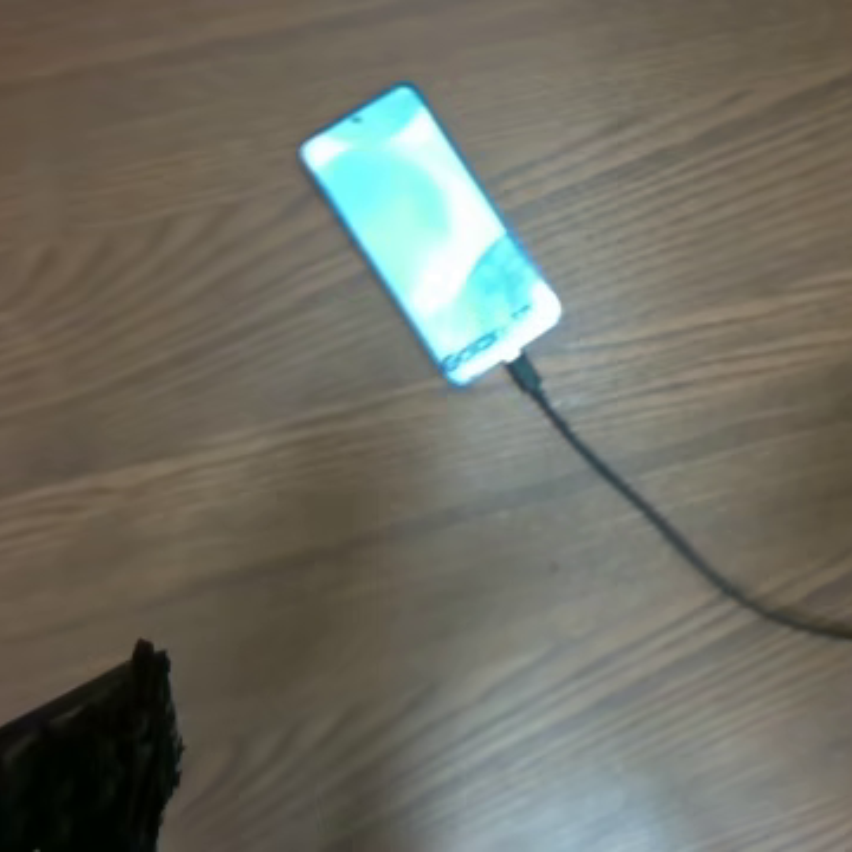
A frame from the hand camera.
| the phone width estimate | 0.07 m. |
| the phone long side | 0.16 m. |
| the phone depth | 0.43 m. |
